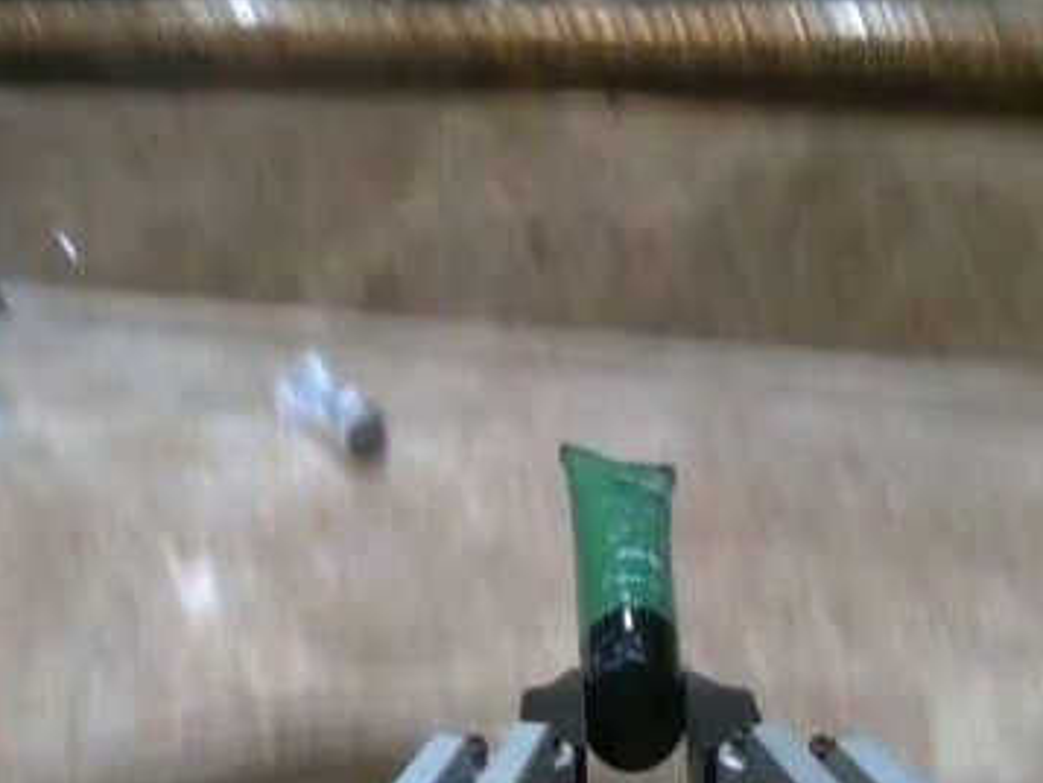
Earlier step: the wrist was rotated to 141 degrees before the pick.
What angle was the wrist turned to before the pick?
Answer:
141 degrees
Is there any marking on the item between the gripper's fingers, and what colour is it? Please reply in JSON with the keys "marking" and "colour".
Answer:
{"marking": "small lettering", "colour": "white"}
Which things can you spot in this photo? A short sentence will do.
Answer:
I can see a green tube with a black cap, robot gripper fingers, a blurry whitish object with a dark end, and a brownish surface.
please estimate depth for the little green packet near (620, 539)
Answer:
From the viewpoint of this photo, the little green packet near (620, 539) is 23.5 cm away.
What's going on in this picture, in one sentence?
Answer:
A gripper holds a small tube above a brownish surface that is blurred, as if by motion.
